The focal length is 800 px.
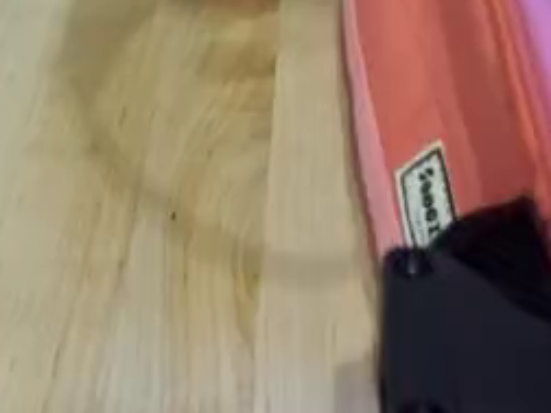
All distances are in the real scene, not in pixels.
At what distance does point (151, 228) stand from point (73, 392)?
0.196ft

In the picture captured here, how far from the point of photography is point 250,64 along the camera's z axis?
32.2 cm

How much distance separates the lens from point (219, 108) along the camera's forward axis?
12.28 inches

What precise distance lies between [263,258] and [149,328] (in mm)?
43

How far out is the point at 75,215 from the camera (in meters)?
0.293

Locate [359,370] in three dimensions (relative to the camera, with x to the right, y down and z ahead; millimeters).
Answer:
(28, 53, 259)

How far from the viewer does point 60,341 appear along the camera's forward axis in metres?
0.271

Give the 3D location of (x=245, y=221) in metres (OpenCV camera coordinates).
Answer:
(-0.010, 0.005, 0.287)

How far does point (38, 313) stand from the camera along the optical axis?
0.276m

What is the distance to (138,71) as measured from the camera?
323 millimetres

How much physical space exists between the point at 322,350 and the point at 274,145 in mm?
82

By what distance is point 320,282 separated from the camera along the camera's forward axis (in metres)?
0.274

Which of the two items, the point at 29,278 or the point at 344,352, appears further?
the point at 29,278

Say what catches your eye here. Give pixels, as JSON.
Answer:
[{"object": "pink pouch", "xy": [469, 36]}]

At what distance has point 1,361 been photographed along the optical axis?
10.61 inches

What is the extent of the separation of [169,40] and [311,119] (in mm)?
71
